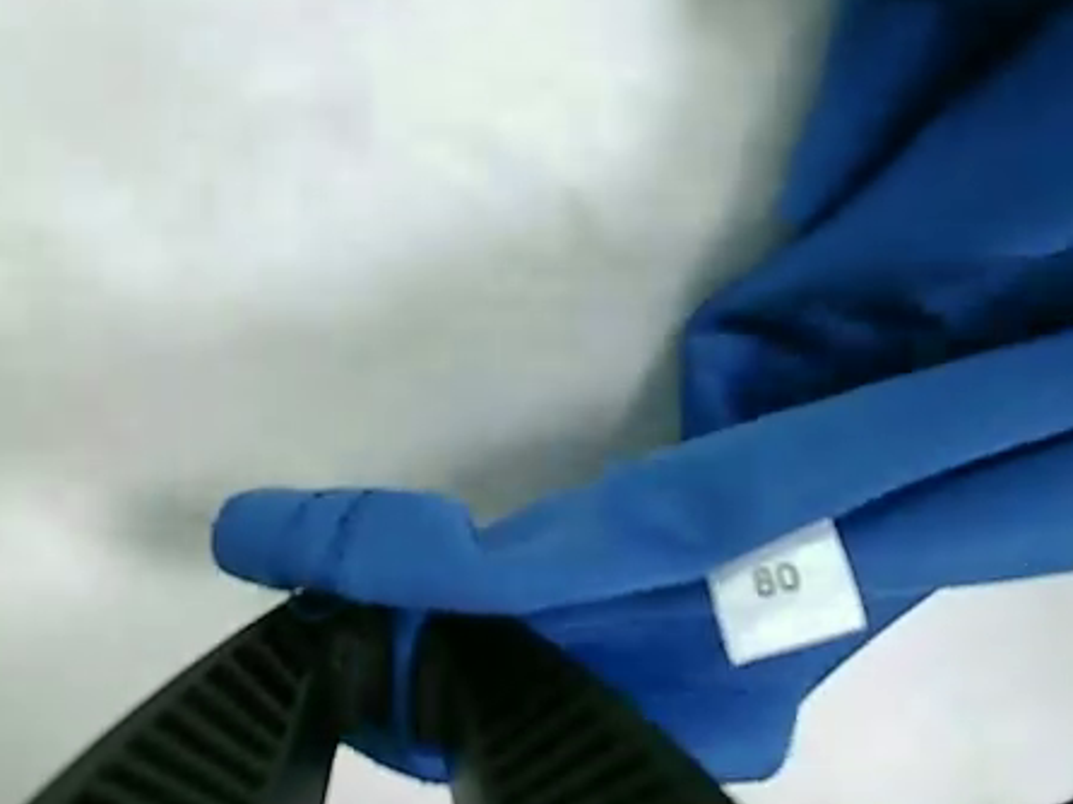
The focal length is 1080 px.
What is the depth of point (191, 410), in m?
0.14
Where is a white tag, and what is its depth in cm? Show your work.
Pixel: (790, 595)
Edges: (717, 617), (849, 573)
Apparent size = √((849 - 717)² + (617 - 573)²) = 139 px
Physical size ≈ 1.6 cm
Depth = focal length × physical size / apparent size = 1080 × 1.6 / 139 = 12.4 cm
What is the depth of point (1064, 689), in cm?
21.7
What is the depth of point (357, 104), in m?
0.12
